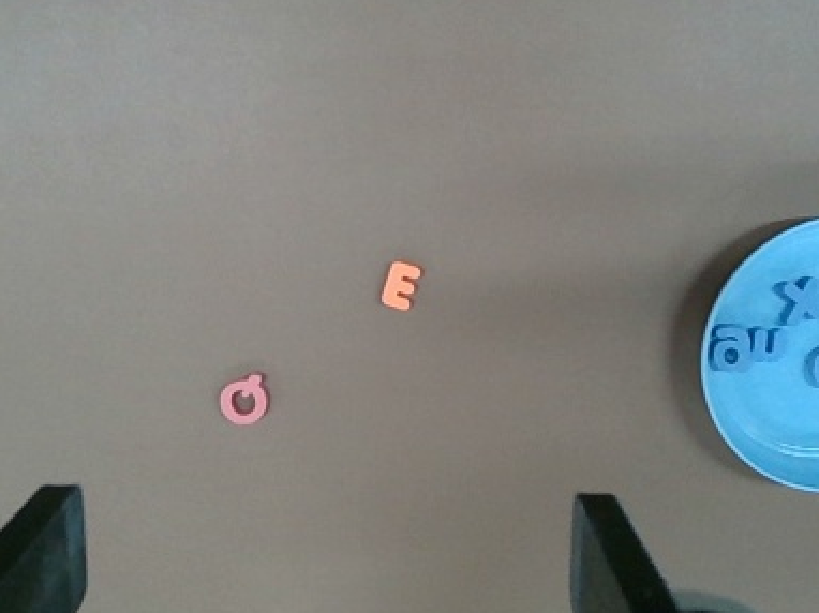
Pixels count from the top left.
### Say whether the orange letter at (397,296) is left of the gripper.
no

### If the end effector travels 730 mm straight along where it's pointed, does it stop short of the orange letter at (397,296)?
no

